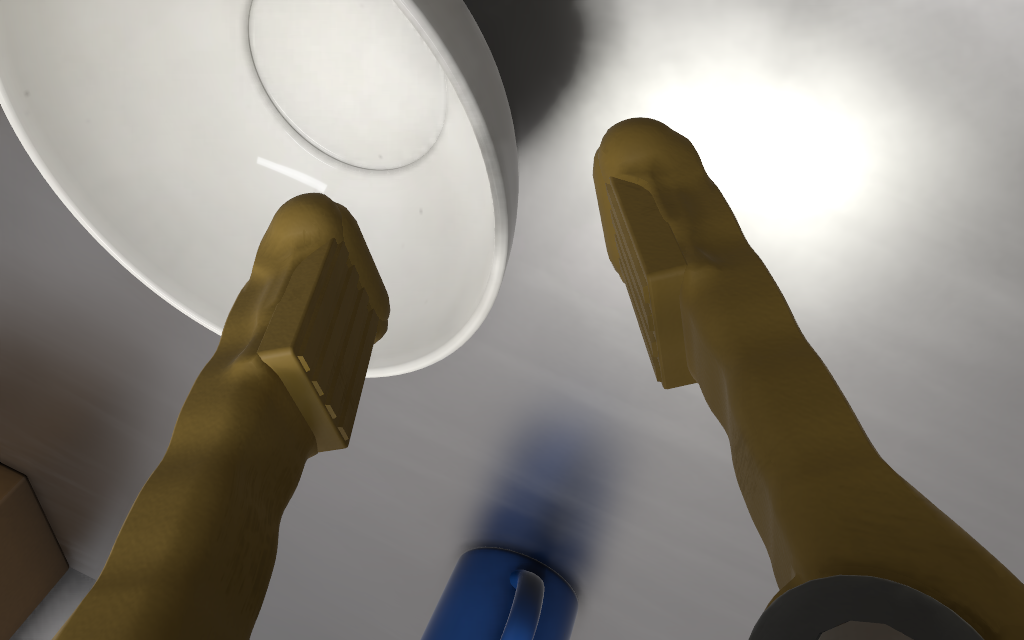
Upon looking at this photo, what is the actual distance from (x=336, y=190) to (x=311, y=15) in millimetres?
58

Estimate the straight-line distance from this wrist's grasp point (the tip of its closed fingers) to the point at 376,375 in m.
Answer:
0.105

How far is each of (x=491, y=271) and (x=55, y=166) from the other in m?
0.140

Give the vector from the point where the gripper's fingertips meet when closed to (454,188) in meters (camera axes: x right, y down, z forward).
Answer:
(-0.013, -0.025, 0.097)

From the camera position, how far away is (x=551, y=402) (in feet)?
1.044

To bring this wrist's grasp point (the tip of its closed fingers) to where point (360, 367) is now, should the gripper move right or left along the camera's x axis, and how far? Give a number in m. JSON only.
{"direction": "left", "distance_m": 0.021}

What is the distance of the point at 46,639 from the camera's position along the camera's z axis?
74.4 centimetres

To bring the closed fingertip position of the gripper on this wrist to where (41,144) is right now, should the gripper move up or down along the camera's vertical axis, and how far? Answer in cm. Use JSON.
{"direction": "up", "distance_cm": 3.5}

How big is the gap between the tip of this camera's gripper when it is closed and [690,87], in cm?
10.1

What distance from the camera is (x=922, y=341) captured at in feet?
0.767

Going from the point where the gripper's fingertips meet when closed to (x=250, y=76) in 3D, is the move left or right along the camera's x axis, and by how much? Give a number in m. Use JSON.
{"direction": "left", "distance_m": 0.080}

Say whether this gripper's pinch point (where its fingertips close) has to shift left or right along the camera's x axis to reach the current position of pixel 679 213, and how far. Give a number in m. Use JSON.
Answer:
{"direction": "right", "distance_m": 0.029}

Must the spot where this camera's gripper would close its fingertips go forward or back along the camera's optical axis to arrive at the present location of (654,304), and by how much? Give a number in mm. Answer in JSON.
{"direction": "back", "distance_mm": 36}

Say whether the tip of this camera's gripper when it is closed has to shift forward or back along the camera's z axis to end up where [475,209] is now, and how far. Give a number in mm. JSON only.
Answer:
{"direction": "forward", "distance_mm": 87}

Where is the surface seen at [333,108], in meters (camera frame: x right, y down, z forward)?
(-0.059, -0.069, 0.243)

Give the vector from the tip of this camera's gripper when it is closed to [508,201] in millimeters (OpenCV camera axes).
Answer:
(4, -11, 35)

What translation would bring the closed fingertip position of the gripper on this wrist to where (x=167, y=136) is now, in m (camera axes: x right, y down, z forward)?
(-0.107, -0.044, 0.107)

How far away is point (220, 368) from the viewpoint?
105 mm

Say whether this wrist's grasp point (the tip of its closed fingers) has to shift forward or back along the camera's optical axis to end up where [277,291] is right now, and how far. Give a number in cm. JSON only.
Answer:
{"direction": "back", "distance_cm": 2.0}

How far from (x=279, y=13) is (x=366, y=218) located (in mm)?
68
